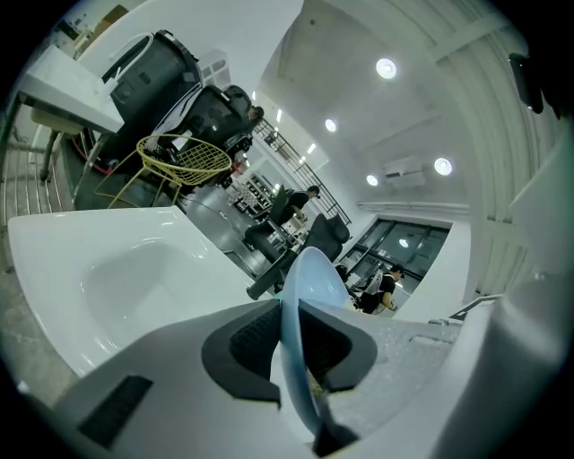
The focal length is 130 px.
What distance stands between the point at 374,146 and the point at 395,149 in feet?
2.668

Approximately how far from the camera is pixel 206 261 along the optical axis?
32.4 cm

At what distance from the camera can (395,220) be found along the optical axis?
14.820ft

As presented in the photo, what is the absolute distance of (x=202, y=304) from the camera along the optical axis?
232mm

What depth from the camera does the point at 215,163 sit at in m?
0.758

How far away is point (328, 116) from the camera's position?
428.5cm

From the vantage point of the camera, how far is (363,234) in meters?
5.289

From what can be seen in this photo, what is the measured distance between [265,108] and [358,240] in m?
7.121

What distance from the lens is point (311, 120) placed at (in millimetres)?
4785

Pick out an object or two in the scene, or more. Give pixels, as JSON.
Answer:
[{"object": "yellow wire chair", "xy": [184, 160]}, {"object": "plate", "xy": [305, 296]}]

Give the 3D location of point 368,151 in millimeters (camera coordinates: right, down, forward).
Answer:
(3182, -3079, 4337)

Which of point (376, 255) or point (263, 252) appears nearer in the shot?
point (263, 252)

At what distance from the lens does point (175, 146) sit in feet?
2.295

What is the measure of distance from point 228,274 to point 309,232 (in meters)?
0.757

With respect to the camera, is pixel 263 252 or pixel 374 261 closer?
pixel 263 252

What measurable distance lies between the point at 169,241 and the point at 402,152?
5.834 metres

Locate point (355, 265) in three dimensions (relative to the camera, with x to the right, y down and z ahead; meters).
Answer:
(2.519, 1.283, 4.507)

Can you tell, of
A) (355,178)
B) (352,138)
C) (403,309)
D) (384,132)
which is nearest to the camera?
(403,309)
